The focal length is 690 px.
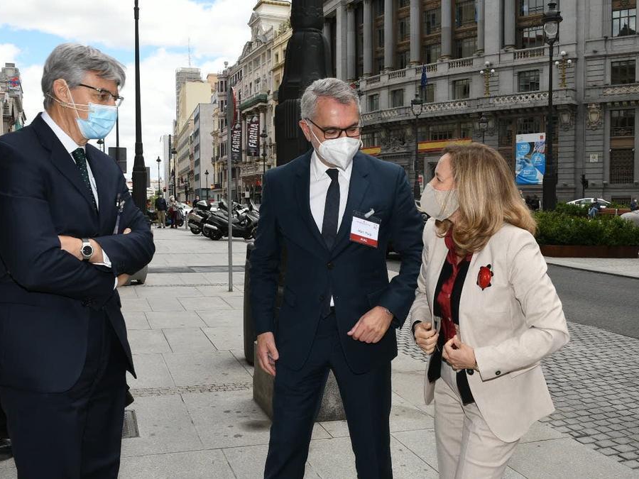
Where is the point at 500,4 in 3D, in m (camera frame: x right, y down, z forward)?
(15.67, -20.30, 58.84)

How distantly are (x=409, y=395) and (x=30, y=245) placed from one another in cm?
397

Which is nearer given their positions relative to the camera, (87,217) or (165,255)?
(87,217)

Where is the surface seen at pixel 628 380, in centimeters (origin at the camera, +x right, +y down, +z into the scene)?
(287, 131, 628)

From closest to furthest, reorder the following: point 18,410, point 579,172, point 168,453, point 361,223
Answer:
point 18,410 < point 361,223 < point 168,453 < point 579,172

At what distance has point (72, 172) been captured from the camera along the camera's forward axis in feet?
8.36

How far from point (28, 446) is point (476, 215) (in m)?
1.79

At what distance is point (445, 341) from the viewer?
2.72 m

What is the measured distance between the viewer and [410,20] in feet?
221

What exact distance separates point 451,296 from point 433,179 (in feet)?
1.69

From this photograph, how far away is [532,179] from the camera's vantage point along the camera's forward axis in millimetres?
53341

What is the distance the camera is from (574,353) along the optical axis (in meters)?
7.47

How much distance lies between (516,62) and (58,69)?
2327 inches

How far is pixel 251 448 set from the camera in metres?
4.43

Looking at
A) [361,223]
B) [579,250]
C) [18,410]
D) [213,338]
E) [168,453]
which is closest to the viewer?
[18,410]

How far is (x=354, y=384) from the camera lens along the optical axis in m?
2.96

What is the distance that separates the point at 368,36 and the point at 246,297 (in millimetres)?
71179

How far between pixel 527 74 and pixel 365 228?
191 ft

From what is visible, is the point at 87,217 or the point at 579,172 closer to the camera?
the point at 87,217

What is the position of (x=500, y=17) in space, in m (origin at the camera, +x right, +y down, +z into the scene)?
(15.59, -19.18, 58.78)

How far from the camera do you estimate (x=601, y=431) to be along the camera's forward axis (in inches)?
192

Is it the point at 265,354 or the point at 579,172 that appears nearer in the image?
the point at 265,354

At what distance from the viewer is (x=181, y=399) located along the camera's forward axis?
5509mm
